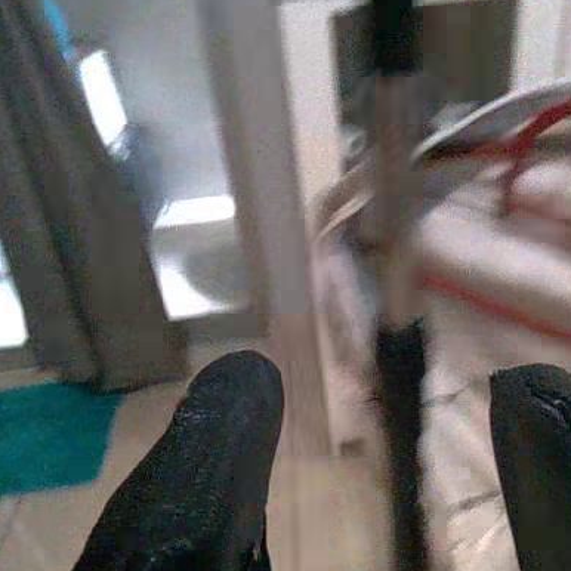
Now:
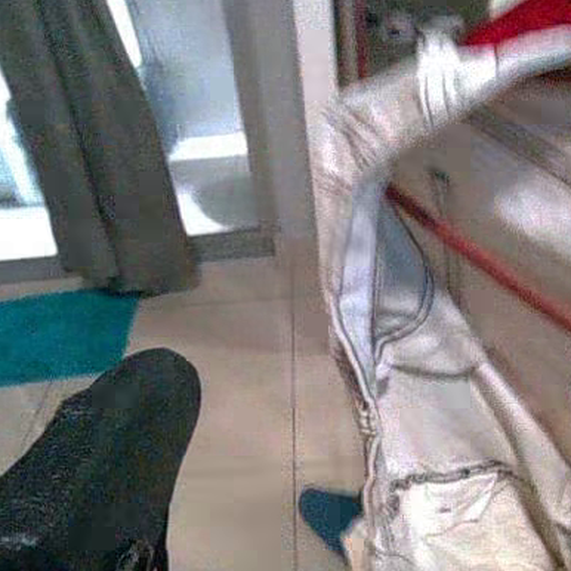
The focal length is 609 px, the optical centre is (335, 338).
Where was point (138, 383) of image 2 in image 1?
on the gripper
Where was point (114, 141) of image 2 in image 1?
[89, 232]
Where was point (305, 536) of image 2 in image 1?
out of view
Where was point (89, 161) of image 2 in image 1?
[62, 253]
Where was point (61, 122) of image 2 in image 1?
[29, 213]
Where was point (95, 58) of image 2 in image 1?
[66, 145]
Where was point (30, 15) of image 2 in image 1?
out of view
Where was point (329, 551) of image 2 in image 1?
out of view
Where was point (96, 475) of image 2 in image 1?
on the gripper
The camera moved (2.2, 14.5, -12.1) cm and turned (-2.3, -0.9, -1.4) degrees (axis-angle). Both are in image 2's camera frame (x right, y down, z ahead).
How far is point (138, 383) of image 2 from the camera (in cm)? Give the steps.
In image 1: it moves with the camera, so can't triangulate
Depth ≈ 8.4 cm
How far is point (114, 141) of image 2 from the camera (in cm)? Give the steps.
In image 1: (89, 232)
Lens distortion: small
Without the rotation = (89, 232) rotated by (2.3, 0.9, 1.4) degrees = (101, 201)
Parallax in y = 201 − 141 = 60 px
Pixels from centre = 201 − 338 = -137 px
Depth = (focal length × move down − pixels from centre × move ahead) ÷ parallax = (609 × 14.5 − (-137) × (-12.1)) ÷ 60 = (8830.5 − 1657.7) ÷ 60 = 7172.8 ÷ 60 = 119.5 cm
